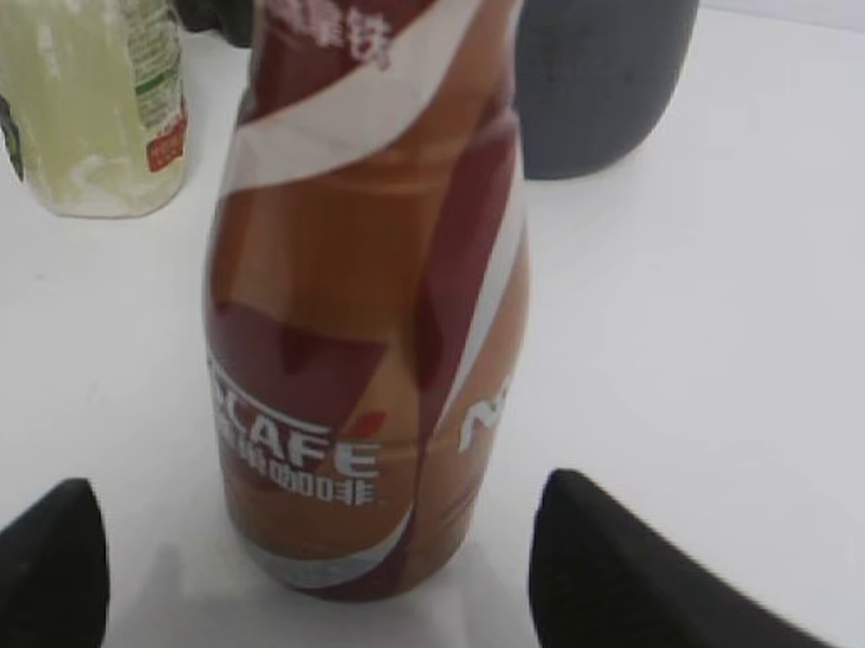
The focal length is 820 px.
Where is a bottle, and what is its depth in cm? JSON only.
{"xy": [368, 267], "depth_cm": 11.0}
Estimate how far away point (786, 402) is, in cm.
21.3
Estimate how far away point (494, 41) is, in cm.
9.6
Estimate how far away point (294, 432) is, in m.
0.13
